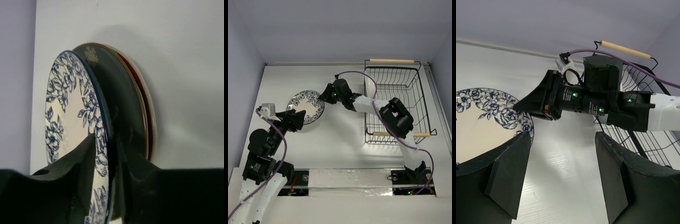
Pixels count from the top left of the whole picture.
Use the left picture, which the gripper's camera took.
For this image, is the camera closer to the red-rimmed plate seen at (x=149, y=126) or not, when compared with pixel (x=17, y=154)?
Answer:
yes
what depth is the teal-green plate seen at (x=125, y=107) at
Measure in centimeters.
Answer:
16.7 cm
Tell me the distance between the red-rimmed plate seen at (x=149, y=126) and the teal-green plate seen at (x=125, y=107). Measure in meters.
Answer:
0.027 m
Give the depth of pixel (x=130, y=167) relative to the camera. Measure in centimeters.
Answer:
7.8 cm
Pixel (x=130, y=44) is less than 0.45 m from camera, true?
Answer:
yes
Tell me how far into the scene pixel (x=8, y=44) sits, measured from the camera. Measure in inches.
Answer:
17.2 in
